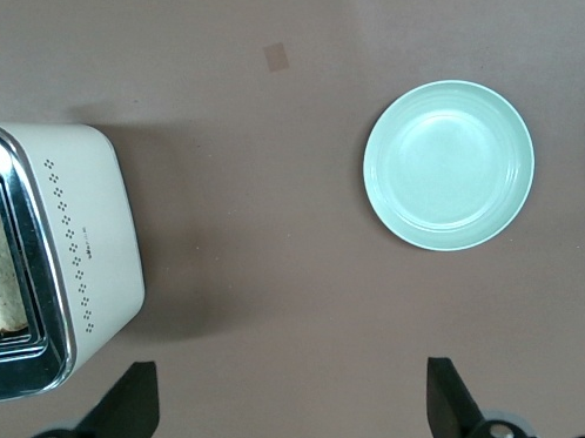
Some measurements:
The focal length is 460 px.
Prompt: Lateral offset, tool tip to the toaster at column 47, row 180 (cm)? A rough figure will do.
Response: It comes to 24cm left.

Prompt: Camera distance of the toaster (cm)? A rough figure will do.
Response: The toaster sits about 40cm away.

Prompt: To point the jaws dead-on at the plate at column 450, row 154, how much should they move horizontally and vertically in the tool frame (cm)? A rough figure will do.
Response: It's 16cm right and 8cm up in the gripper's frame.

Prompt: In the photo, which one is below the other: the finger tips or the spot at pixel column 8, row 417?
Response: The spot at pixel column 8, row 417 appears below the finger tips in the photo.

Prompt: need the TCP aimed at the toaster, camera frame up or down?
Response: Go up.

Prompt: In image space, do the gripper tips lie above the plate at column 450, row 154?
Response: No.

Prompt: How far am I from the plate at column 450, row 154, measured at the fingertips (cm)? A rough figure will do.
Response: The plate at column 450, row 154 is 43cm away.

